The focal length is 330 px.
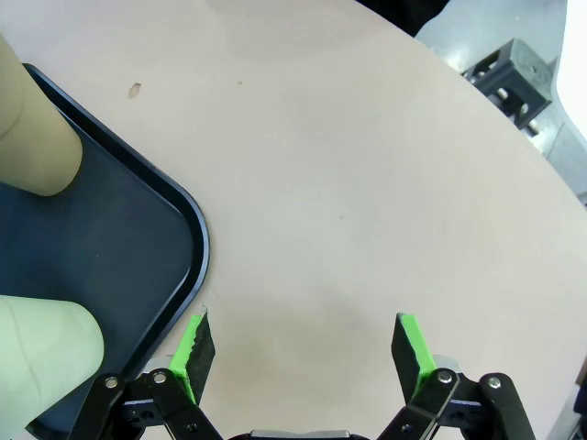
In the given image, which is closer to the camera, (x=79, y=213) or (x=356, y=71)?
(x=79, y=213)

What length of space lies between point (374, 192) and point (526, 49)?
61.48 inches

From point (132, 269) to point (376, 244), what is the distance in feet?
0.633

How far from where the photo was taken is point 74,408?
0.671ft

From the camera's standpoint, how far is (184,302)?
22.7 centimetres

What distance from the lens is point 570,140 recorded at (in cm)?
138.0

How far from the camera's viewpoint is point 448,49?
1328mm

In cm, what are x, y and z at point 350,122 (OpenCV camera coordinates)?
(4.9, -9.3, 27.6)

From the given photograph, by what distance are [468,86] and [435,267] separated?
20.6 cm

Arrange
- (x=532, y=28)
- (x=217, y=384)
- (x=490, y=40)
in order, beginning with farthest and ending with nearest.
(x=532, y=28) > (x=490, y=40) > (x=217, y=384)

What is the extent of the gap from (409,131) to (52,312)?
0.320 meters

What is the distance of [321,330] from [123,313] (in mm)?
153

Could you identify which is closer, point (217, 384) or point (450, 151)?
point (217, 384)

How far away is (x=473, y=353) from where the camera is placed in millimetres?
256

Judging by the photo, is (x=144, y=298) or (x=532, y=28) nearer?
(x=144, y=298)

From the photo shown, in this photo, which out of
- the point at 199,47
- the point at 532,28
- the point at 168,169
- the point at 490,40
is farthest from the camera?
the point at 532,28

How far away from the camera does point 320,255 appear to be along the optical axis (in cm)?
25.2

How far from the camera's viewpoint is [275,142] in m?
0.263

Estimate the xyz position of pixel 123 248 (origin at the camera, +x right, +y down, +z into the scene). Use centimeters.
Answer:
(-13.3, 1.5, 23.4)

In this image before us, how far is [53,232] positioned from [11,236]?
53 millimetres

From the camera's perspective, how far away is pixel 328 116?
0.274 m

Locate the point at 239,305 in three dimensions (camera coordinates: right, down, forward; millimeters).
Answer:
(-41, 56, 238)

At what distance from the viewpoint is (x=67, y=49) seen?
0.835ft
